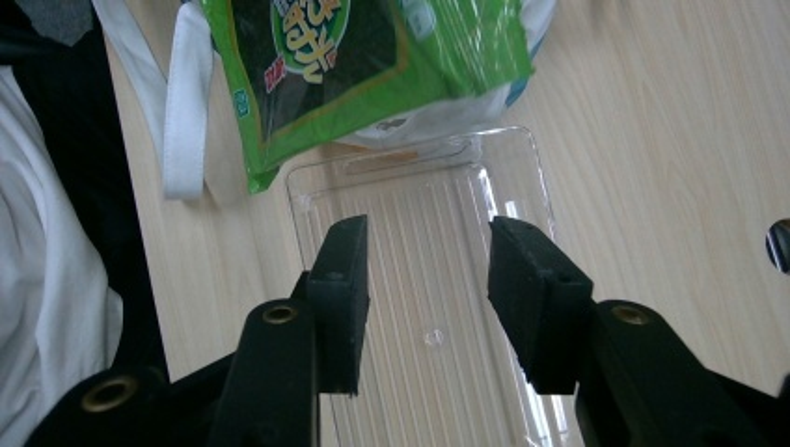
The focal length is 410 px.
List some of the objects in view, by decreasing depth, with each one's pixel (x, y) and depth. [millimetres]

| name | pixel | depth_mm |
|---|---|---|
| clear plastic tray | [438, 365] | 306 |
| white cloth | [60, 319] | 298 |
| white strap | [176, 110] | 243 |

